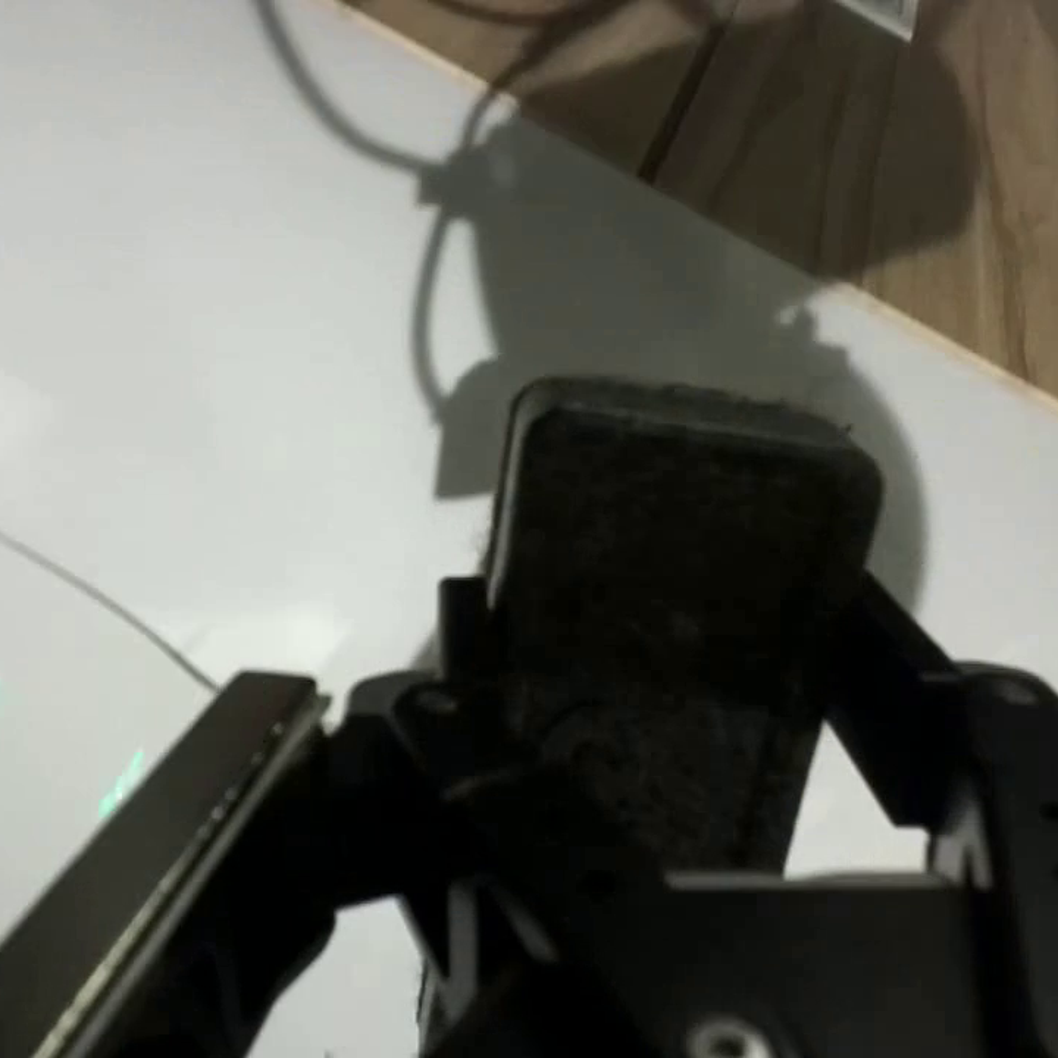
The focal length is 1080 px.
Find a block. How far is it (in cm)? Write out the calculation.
Pixel: (688, 531)
Endpoints: (484, 574), (818, 658)
Apparent span = sqrt((818 - 484)^2 + (658 - 574)^2) = 344 px
Real span: about 4.8 cm
Depth = focal length * real span / apparent span = 1080 * 4.8 / 344 = 15.1 cm
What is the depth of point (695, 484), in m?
0.144
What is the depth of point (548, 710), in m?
0.152
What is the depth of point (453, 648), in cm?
13.7
